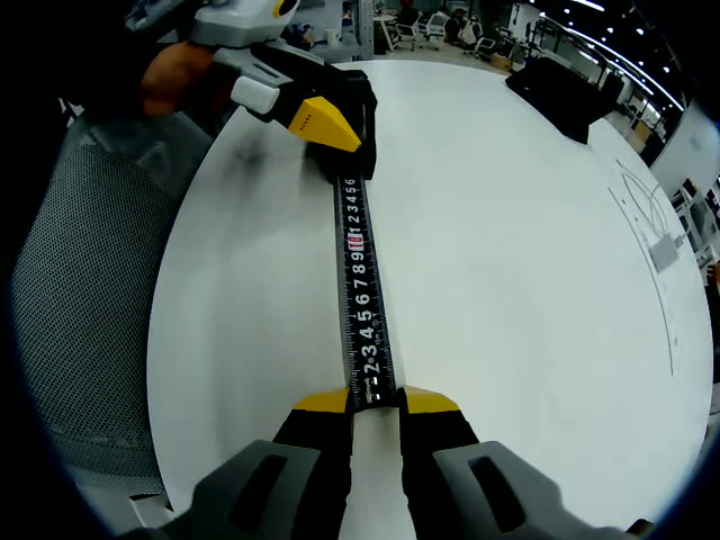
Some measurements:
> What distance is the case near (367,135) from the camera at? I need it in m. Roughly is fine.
0.15 m.
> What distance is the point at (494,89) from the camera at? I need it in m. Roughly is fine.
0.32 m.
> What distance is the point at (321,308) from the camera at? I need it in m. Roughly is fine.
0.15 m.
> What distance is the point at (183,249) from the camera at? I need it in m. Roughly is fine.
0.17 m.
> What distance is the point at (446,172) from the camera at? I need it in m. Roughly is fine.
0.20 m.
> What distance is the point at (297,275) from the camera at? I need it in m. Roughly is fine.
0.16 m.
